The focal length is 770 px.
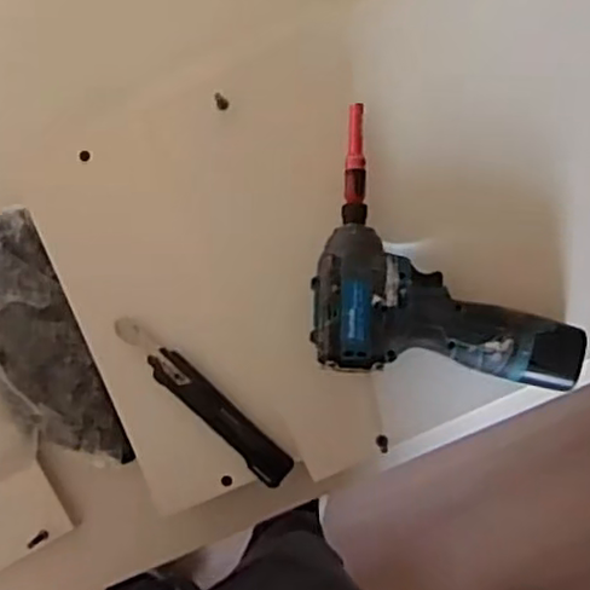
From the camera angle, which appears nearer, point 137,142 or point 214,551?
point 137,142

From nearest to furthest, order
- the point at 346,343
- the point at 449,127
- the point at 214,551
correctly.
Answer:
the point at 346,343 < the point at 449,127 < the point at 214,551

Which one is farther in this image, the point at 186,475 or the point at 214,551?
the point at 214,551

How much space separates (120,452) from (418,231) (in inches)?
12.68

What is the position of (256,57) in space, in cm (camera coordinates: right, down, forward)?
(-3.1, -19.4, 62.8)

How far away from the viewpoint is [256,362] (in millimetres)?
638

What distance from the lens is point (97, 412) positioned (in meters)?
0.665

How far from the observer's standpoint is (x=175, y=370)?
2.107 ft

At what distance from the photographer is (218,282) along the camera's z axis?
63.7 centimetres

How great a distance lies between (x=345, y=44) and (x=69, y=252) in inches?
11.34

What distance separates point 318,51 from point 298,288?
19.0cm

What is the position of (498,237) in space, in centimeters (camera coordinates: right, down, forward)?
(16.4, -4.6, 62.7)

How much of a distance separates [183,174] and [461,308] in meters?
0.252

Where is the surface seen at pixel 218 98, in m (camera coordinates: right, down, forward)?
(-0.062, -0.159, 0.621)

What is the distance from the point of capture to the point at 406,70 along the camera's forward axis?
0.613 metres

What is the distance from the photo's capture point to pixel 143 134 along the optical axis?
646mm

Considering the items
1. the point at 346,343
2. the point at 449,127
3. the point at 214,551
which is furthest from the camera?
the point at 214,551

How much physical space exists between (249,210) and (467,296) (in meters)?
0.191

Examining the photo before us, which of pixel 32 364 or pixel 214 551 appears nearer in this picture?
pixel 32 364

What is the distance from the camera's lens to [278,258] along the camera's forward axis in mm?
629

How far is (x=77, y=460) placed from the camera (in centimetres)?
76.2

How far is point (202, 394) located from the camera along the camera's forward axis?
642 mm

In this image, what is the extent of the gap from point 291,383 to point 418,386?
0.338 ft
